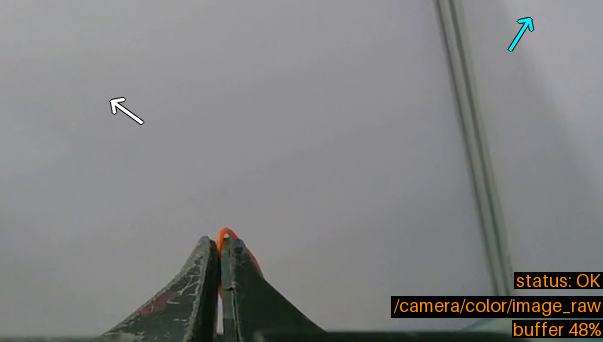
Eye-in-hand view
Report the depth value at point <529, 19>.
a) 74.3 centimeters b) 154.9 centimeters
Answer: a
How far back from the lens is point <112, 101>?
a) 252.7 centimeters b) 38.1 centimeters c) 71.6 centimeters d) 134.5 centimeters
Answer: c
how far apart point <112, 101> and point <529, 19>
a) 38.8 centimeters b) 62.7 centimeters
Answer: b
